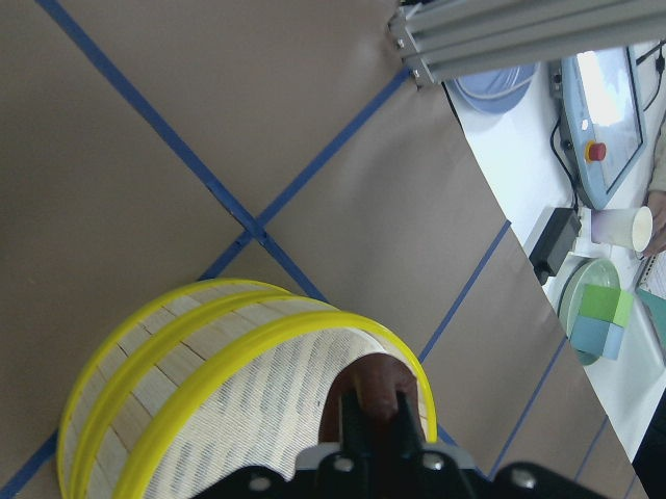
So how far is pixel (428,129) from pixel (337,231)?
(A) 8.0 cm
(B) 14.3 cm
(B)
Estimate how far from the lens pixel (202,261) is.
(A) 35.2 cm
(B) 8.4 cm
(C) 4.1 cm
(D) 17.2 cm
(A)
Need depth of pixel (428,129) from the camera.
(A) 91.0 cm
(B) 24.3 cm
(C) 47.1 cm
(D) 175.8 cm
(C)
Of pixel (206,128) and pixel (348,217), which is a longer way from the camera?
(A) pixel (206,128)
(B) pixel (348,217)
(B)
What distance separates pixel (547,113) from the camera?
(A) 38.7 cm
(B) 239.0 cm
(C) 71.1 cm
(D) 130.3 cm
(C)
